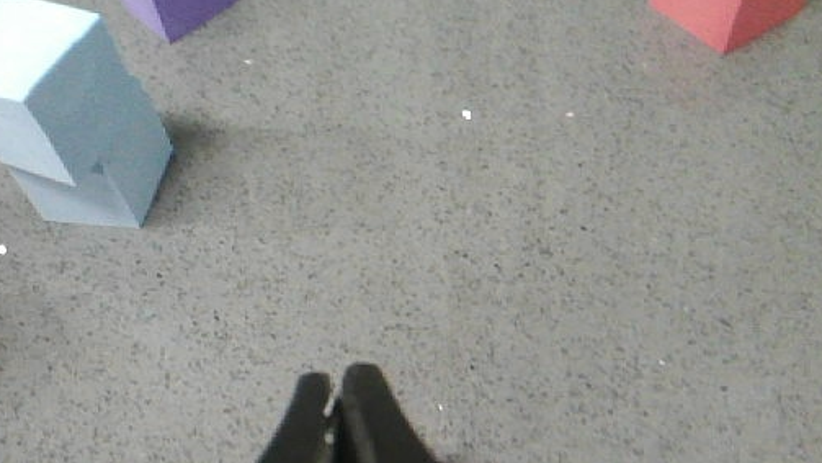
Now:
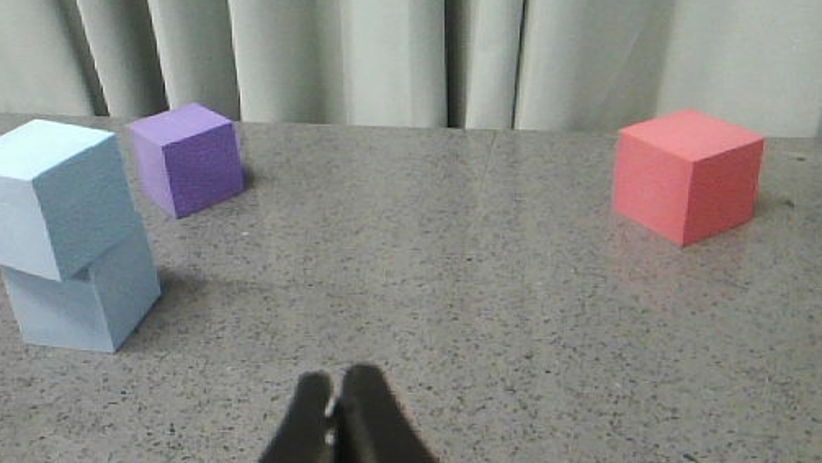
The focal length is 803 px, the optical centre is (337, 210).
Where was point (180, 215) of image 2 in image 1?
[173, 39]
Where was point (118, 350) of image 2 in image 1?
[143, 225]
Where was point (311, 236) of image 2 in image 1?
[320, 61]
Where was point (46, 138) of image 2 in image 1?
[24, 25]
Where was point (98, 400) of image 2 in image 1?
[136, 286]
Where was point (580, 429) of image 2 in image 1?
[618, 296]
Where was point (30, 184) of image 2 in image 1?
[22, 104]
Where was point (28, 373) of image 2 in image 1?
[58, 257]
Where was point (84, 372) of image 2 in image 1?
[114, 253]
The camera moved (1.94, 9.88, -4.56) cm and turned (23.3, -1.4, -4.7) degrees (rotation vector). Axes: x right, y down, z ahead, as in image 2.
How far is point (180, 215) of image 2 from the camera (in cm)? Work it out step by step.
Same point in image 1: (173, 39)
Lens distortion: small
Without the rotation = (173, 39) rotated by (-23.3, 1.4, 4.7) degrees = (195, 358)
Shift in y = 358 - 215 = 143 px
Pixels from centre = 358 - 210 = 148 px
Depth = (focal length * move down - pixels from centre * move ahead) / shift = (803 * 9.88 - 148 * (-4.56)) / 143 = (7933.64 - (-674.88)) / 143 = 8608.52 / 143 = 60.2 cm
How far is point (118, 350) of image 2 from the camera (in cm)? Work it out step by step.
Same point in image 1: (143, 225)
Lens distortion: small
Without the rotation = (143, 225) rotated by (-23.3, 1.4, 4.7) degrees = (132, 555)
Shift in y = 555 - 350 = 205 px
Pixels from centre = 555 - 210 = 345 px
Depth = (focal length * move down - pixels from centre * move ahead) / shift = (803 * 9.88 - 345 * (-4.56)) / 205 = (7933.64 - (-1573.2)) / 205 = 9506.84 / 205 = 46.4 cm
